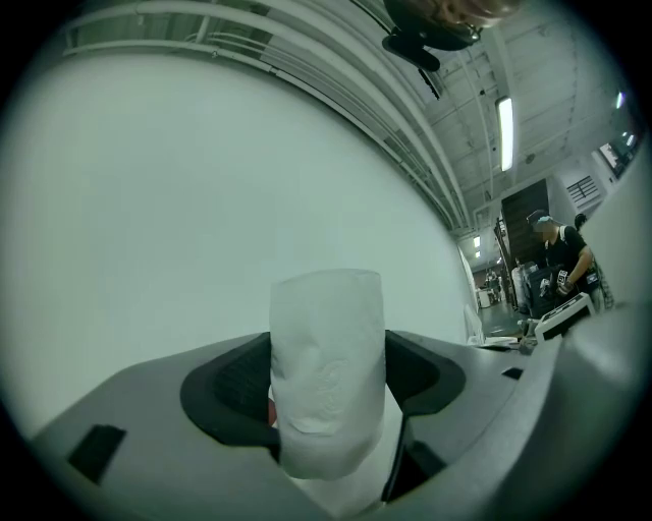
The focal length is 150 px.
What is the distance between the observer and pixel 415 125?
1064 mm

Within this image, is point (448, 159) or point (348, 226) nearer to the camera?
point (348, 226)

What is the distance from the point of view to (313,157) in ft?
1.759

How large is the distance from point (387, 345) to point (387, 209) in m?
0.863

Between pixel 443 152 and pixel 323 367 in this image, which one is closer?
pixel 323 367

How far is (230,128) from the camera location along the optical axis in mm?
328

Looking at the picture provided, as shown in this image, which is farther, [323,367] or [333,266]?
[333,266]

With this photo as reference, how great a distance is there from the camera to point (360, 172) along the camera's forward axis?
2.500 feet

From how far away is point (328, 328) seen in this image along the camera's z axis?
0.070m

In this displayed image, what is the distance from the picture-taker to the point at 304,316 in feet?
0.236

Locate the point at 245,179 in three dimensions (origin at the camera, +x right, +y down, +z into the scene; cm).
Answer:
(-19.4, -18.9, 31.9)

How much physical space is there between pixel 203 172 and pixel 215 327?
322 millimetres

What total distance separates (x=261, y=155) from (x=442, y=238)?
2369mm

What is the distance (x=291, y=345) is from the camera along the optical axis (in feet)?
0.232

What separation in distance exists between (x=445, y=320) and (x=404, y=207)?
0.936 meters

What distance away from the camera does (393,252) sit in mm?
672

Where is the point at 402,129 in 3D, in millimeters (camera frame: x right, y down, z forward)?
(677, -1147, 1042)
